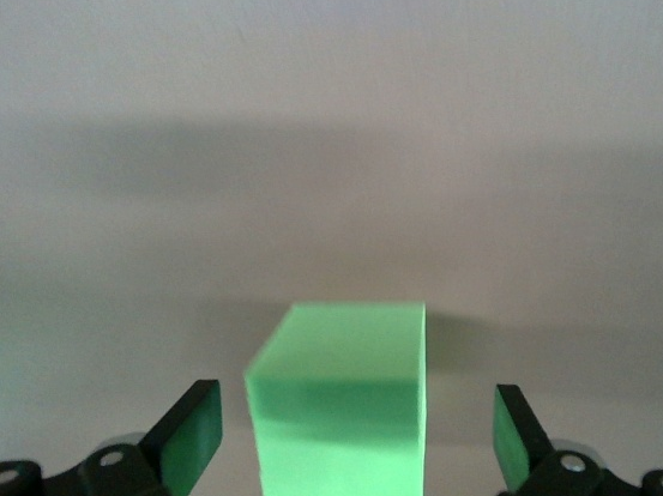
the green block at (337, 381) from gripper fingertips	1 in
